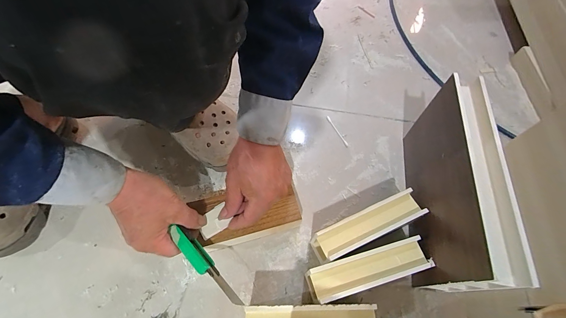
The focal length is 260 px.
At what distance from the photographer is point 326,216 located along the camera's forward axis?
435mm

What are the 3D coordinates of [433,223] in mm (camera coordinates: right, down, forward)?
(209, 89, 366)

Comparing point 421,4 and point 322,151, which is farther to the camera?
point 421,4

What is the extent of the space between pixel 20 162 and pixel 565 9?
34.00 inches

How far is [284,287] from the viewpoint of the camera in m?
0.39

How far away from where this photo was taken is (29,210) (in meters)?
0.39

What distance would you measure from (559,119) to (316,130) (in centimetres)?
33.0

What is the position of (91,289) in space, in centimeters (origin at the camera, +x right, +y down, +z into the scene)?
(-27.2, 18.6, 37.5)

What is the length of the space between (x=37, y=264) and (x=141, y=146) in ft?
0.74

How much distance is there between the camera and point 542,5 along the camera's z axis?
55.8cm

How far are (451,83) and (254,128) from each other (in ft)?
0.92

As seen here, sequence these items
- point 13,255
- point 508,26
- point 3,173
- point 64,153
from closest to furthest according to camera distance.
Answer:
point 3,173 < point 64,153 < point 13,255 < point 508,26

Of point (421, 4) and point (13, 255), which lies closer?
point (13, 255)

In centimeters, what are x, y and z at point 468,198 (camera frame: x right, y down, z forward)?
(20.9, 4.5, 29.7)

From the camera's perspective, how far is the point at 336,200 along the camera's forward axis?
0.45m

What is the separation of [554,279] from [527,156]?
0.396 ft

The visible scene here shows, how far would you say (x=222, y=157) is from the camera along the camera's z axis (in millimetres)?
440

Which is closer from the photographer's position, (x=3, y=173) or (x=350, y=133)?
(x=3, y=173)

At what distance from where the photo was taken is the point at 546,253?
24.4 cm

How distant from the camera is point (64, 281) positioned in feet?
1.24

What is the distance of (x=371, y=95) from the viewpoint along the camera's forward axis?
22.19 inches

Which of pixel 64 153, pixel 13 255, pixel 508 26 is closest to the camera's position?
pixel 64 153
